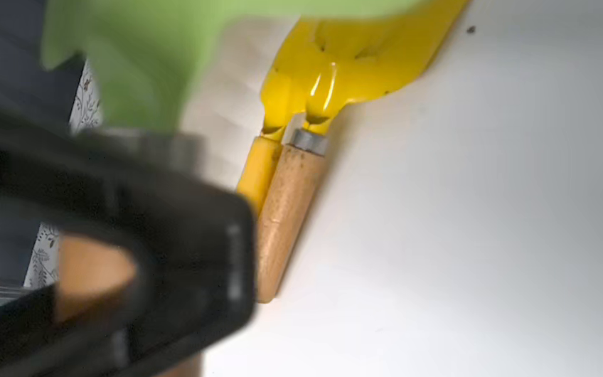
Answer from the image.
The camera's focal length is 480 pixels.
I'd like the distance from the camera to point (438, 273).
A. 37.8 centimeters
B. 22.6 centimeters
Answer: B
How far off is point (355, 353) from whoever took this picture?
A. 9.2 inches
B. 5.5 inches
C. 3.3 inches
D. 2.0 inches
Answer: A
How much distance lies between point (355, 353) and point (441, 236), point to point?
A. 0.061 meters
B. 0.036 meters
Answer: A
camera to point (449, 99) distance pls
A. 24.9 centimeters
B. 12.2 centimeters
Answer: A
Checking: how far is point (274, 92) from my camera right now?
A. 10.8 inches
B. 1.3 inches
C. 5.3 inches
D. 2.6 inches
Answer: A
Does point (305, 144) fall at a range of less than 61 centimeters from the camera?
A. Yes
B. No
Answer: A
